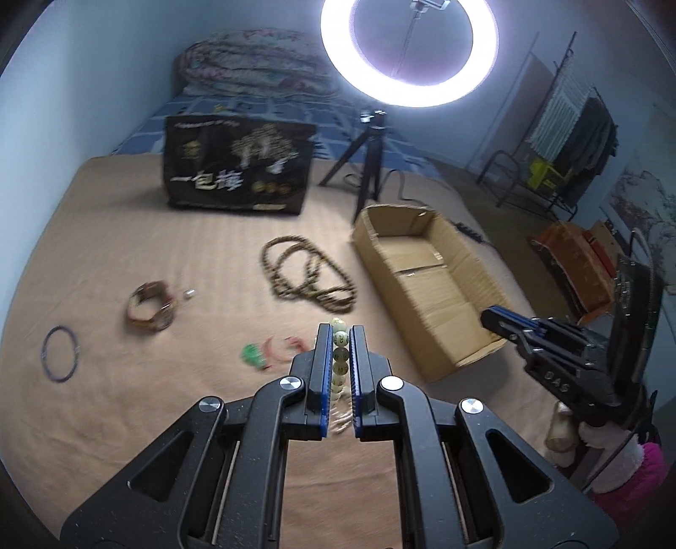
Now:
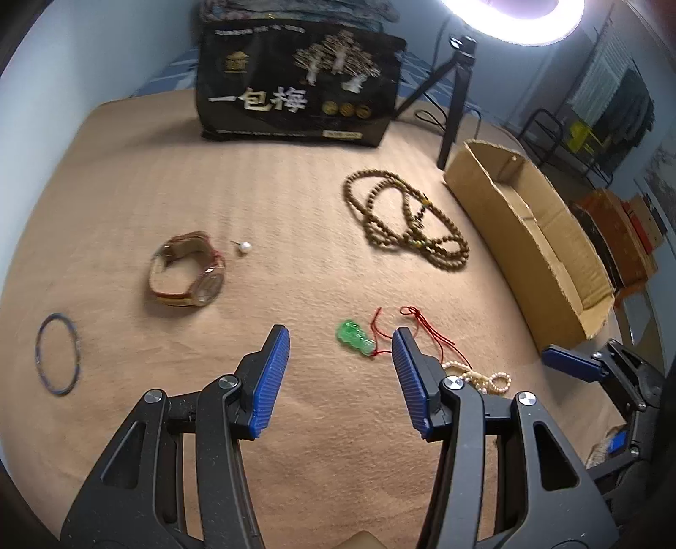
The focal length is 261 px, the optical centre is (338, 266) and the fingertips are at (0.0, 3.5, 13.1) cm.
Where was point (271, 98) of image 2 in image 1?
[215, 179]
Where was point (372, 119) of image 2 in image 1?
[292, 193]
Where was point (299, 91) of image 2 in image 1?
[236, 173]
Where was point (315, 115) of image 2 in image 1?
[248, 192]
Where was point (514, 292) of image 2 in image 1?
[398, 329]
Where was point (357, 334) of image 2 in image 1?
[255, 354]
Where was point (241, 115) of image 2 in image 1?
[194, 191]
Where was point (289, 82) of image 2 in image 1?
[229, 167]
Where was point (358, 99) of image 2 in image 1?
[280, 178]
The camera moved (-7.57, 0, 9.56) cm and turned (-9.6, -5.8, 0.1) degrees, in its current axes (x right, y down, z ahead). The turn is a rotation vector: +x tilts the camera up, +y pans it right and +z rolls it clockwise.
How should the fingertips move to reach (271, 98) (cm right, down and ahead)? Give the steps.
In image 1: (215, 179)
Lens distortion: too large to triangulate
Estimated depth: about 24.4 cm
Right of the camera: about -7.7 cm
Down from the camera: about -19.1 cm
From the fingertips = (right, down, depth) - fingertips = (-7.7, -19.1, 24.4) - (0.0, 3.5, 13.1) = (-7.7, -22.6, 11.3) cm
Between the fingers? no
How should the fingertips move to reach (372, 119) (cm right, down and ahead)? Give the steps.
In image 1: (292, 193)
Lens distortion: too large to triangulate
Estimated depth: about 27.8 cm
Right of the camera: about 4.0 cm
Down from the camera: about -17.8 cm
From the fingertips = (right, down, depth) - fingertips = (4.0, -17.8, 27.8) - (0.0, 3.5, 13.1) = (4.0, -21.3, 14.7) cm
Between the fingers? no
